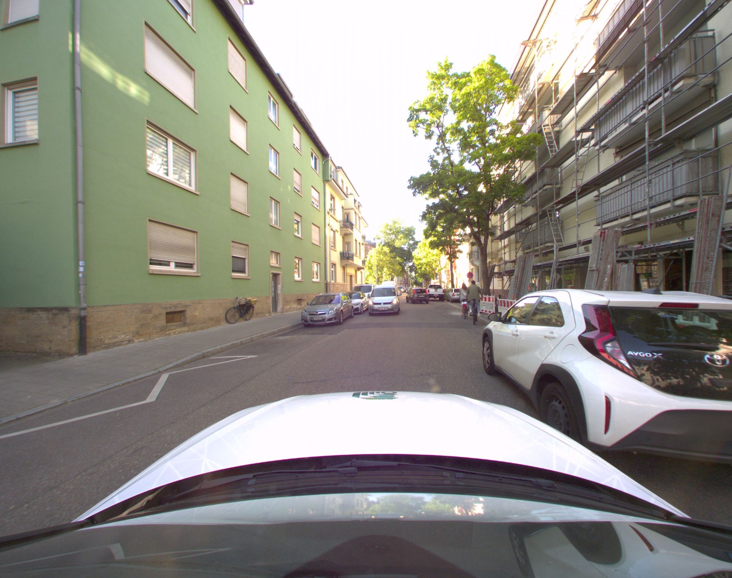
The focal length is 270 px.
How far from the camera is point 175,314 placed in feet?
30.2

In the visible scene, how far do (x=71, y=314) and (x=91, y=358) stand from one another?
1.11 metres

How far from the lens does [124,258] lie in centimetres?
751

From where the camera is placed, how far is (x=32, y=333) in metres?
6.56

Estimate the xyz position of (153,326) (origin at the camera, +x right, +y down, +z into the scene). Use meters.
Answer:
(-6.56, 1.17, 8.27)

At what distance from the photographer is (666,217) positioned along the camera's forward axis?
6.63m

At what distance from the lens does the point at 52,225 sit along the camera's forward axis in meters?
6.52

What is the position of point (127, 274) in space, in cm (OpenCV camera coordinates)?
(-674, -35, 759)

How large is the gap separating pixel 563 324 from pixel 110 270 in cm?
979

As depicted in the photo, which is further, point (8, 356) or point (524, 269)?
point (524, 269)

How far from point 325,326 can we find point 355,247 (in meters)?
22.3

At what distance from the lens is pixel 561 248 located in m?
11.9

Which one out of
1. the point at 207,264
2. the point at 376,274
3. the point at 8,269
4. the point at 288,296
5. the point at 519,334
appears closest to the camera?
the point at 519,334

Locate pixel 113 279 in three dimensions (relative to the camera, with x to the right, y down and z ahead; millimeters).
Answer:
(-6785, -215, 7223)

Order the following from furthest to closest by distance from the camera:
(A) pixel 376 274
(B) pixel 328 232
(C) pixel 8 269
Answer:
(A) pixel 376 274, (B) pixel 328 232, (C) pixel 8 269

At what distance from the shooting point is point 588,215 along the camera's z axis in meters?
11.4

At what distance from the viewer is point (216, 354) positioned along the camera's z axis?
23.5 ft

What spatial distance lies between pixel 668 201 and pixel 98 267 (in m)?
15.5

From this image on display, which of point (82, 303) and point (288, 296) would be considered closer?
point (82, 303)

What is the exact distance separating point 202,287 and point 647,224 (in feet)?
46.7

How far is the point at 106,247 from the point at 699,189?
14674 mm

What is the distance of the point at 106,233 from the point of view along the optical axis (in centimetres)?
708
